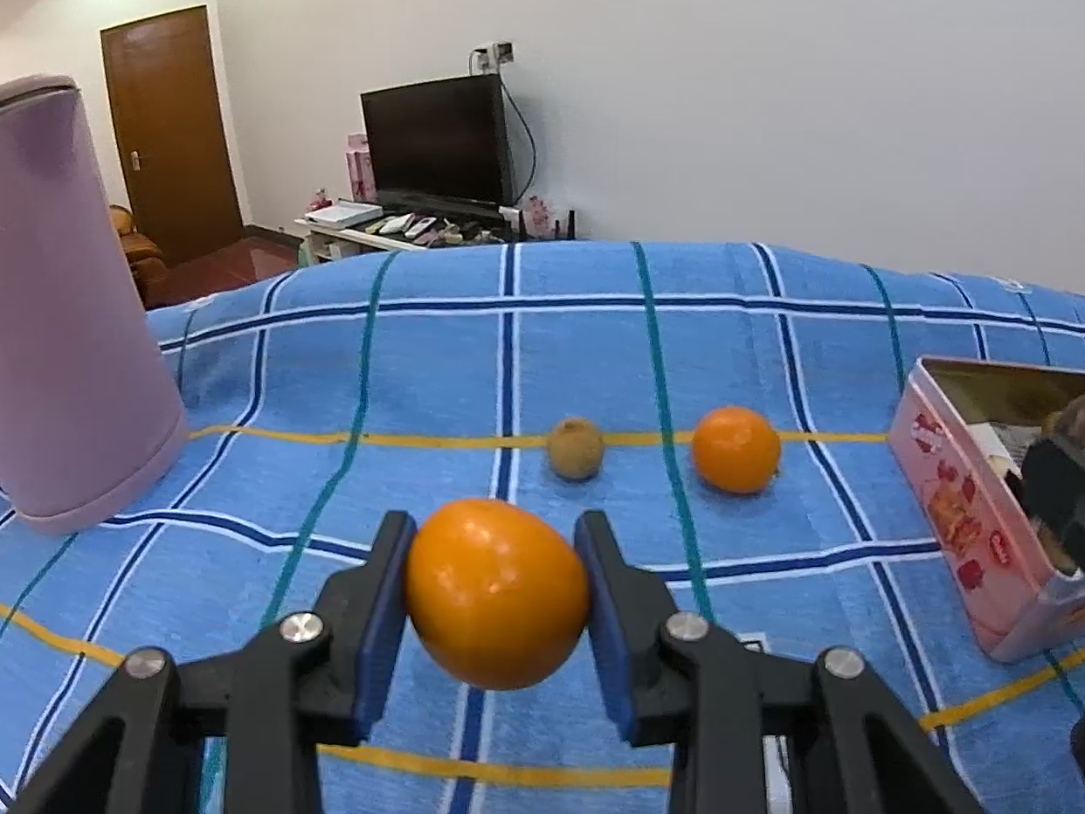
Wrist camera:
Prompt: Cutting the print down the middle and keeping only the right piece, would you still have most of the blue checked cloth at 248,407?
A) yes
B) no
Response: B

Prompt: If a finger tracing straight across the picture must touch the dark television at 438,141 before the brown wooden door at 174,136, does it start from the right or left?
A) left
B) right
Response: B

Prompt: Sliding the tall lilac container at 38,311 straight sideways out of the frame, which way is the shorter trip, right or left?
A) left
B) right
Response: A

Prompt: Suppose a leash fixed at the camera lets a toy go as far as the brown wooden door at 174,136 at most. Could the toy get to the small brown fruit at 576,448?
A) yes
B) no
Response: A

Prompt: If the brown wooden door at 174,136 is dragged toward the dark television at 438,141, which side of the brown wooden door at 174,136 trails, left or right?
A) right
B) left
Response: B

